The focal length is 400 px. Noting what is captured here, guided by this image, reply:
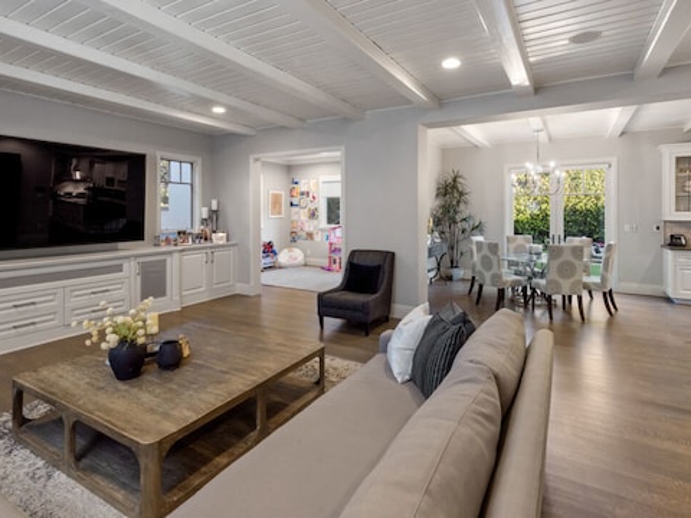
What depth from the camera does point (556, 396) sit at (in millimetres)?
2885

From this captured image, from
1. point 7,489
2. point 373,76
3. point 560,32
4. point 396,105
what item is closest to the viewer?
point 7,489

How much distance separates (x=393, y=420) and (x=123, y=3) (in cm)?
296

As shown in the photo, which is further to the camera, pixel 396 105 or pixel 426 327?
pixel 396 105

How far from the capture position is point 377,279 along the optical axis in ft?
16.4

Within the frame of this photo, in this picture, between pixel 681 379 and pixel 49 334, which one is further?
pixel 49 334

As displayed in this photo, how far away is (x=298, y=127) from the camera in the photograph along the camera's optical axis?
5831mm

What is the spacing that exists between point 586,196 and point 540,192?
0.92 metres

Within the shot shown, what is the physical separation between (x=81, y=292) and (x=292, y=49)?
3.52 metres

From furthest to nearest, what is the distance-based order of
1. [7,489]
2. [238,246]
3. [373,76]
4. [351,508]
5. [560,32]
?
[238,246], [373,76], [560,32], [7,489], [351,508]

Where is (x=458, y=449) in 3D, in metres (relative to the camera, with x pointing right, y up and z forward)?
(0.27, -0.45, 0.93)

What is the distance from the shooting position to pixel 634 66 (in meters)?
3.58

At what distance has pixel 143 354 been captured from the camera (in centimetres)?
228

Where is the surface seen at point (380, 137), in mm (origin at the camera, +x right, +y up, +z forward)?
(468, 1590, 5197)

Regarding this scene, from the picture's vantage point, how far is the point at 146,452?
1650 millimetres

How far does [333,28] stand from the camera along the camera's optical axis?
8.99 ft

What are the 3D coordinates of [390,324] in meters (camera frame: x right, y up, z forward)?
(0.57, -0.81, 4.90)

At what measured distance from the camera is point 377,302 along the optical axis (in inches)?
180

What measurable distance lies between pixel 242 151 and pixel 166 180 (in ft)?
4.07

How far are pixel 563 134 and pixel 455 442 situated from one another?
7.32 meters

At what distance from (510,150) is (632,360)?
5.16 m

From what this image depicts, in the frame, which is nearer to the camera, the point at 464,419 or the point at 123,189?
the point at 464,419

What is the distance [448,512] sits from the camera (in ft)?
2.54
